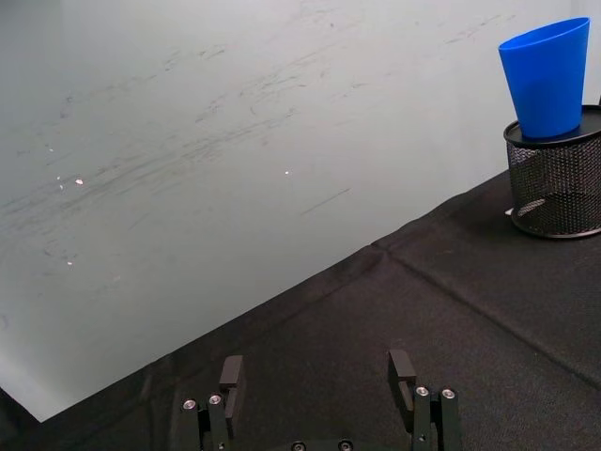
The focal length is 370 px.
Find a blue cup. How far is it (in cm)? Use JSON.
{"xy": [543, 60], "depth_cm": 28.4}
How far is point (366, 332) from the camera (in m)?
0.32
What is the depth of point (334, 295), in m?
0.39
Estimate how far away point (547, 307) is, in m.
0.28
